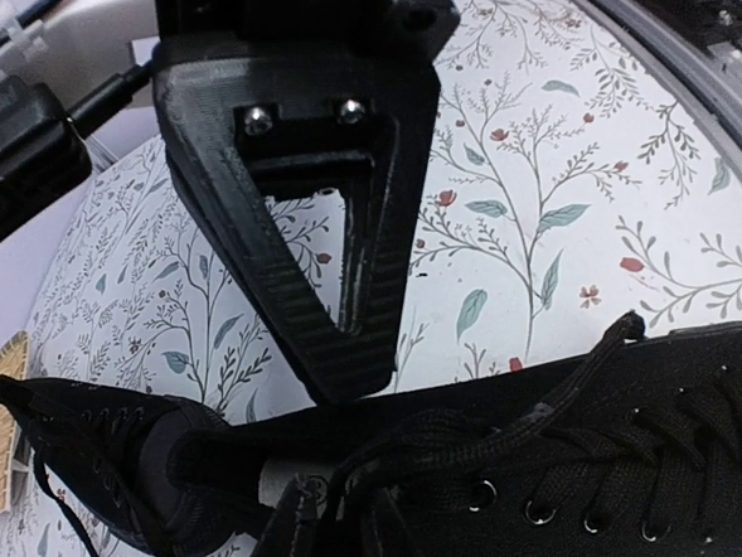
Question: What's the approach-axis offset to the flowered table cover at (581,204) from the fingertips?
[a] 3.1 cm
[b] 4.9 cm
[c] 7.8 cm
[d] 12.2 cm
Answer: d

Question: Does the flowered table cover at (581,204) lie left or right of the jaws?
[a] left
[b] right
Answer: b

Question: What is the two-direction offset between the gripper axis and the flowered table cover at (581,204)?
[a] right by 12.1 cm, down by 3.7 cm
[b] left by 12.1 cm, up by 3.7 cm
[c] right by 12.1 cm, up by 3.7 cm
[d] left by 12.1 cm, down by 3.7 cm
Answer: c

